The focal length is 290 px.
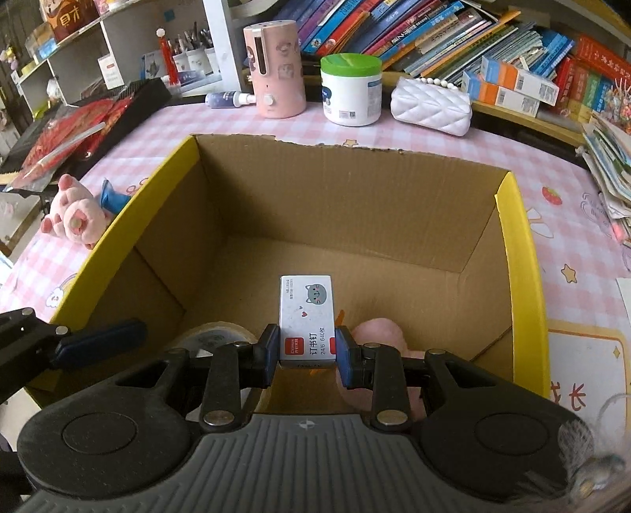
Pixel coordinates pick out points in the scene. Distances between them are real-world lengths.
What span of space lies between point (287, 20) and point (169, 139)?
0.975ft

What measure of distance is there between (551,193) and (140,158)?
67.4cm

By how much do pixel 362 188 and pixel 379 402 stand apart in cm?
17.1

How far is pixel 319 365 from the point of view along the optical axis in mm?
133

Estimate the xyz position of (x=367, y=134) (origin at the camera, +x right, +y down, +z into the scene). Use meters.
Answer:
(0.093, -0.190, 0.404)

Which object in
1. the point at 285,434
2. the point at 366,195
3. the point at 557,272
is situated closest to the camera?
the point at 285,434

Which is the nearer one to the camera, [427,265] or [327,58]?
[427,265]

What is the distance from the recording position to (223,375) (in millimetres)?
75

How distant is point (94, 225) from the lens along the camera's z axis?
11.68 inches

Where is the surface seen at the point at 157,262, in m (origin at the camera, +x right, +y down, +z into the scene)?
(-0.112, 0.000, 0.205)

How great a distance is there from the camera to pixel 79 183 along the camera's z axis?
30.0 cm

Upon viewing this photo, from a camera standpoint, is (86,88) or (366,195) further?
(86,88)

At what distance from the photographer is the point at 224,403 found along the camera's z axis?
6.2 cm

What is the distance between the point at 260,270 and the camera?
0.275m

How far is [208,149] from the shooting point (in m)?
0.217

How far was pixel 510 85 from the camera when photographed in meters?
0.348

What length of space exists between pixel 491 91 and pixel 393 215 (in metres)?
0.399

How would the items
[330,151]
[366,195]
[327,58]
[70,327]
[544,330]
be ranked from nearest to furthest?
[544,330] < [70,327] < [330,151] < [366,195] < [327,58]

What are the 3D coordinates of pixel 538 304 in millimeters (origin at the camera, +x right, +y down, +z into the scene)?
(106, 19, 102)

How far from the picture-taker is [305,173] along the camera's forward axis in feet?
0.697

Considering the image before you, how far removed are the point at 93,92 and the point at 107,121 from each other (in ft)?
1.939

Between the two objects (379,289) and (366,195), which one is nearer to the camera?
(366,195)

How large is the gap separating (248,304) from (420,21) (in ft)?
1.779
